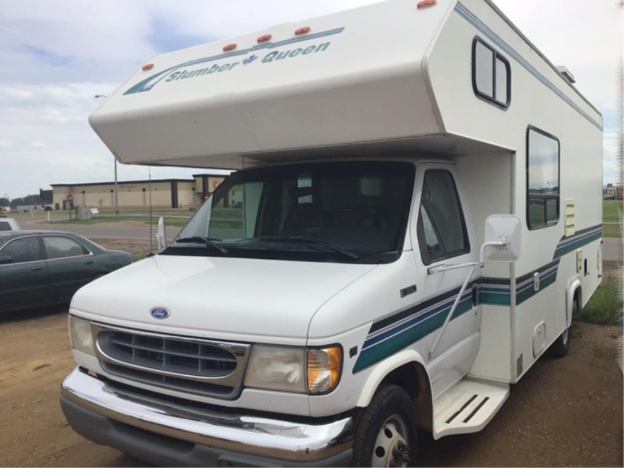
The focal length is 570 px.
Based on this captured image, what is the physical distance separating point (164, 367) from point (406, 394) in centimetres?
139

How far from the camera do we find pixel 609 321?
26.3 ft

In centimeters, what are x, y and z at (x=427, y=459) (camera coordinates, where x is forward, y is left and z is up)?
(402, -82, -159)

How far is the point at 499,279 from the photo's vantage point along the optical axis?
4562 mm

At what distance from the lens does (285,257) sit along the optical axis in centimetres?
364

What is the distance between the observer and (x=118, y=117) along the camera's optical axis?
4.36m

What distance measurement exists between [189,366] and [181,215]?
31.6 feet

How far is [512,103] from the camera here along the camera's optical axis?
15.0 ft

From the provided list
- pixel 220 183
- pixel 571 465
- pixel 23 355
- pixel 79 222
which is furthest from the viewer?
pixel 79 222

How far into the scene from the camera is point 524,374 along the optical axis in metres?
5.85

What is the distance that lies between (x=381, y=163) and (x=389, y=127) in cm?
67

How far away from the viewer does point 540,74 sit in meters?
5.33

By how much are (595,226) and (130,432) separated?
7.26 metres

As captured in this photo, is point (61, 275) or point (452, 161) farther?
point (61, 275)

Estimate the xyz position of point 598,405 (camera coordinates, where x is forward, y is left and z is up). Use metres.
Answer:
(5.07, -2.56, -1.53)

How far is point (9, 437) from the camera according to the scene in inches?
181

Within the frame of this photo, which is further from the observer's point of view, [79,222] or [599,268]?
[79,222]

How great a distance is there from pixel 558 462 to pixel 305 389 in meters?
2.36

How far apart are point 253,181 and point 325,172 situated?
0.69 meters

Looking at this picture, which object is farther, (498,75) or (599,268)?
(599,268)

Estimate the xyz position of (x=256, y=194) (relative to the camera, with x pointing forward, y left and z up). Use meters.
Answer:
(4.52, 0.44, 0.31)

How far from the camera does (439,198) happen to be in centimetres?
420

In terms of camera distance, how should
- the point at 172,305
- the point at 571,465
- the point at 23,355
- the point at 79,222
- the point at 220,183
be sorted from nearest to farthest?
the point at 172,305
the point at 571,465
the point at 220,183
the point at 23,355
the point at 79,222
